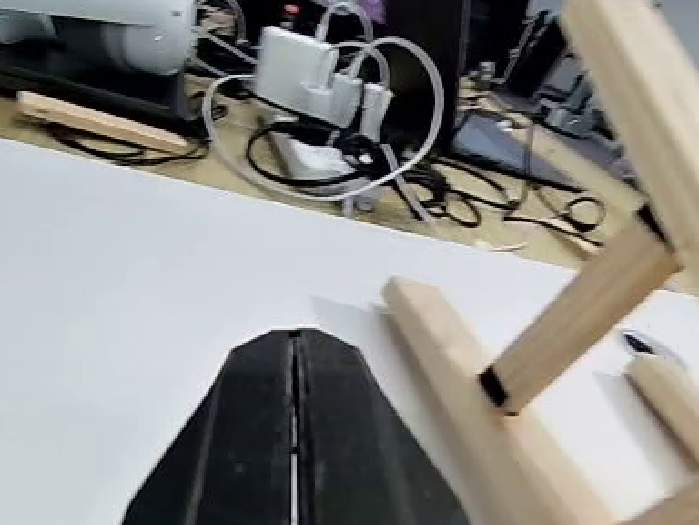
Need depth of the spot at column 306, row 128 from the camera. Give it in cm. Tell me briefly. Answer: From the viewpoint of this photo, the spot at column 306, row 128 is 55.7 cm away.
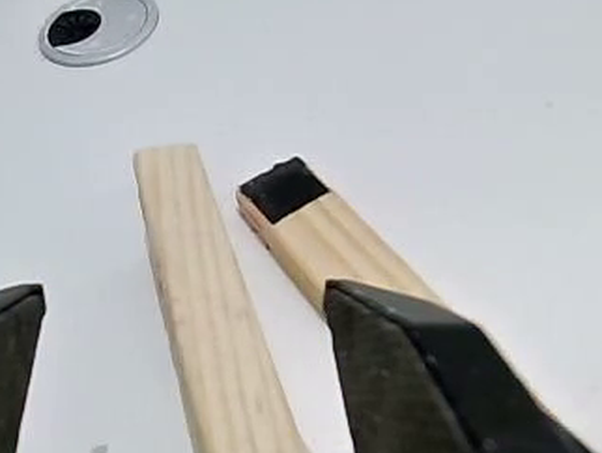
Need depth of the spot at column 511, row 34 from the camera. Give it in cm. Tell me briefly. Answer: From the viewpoint of this photo, the spot at column 511, row 34 is 23.4 cm away.
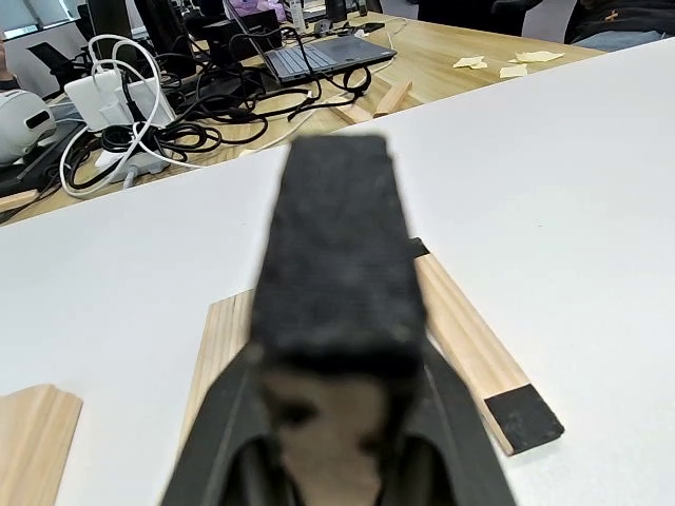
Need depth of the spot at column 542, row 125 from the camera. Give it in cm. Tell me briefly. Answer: From the viewpoint of this photo, the spot at column 542, row 125 is 32.0 cm away.
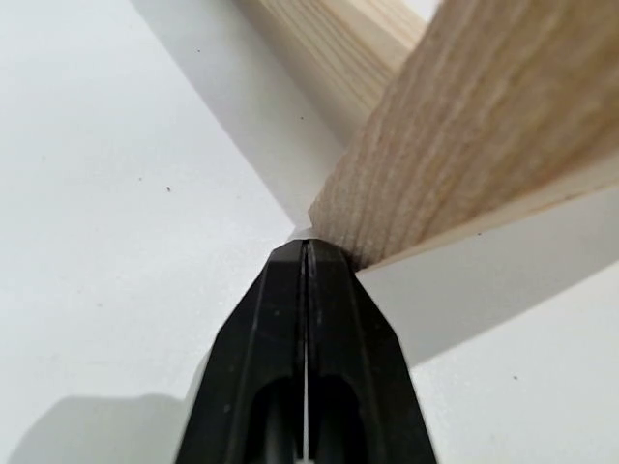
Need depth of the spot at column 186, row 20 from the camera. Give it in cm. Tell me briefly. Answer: From the viewpoint of this photo, the spot at column 186, row 20 is 13.7 cm away.
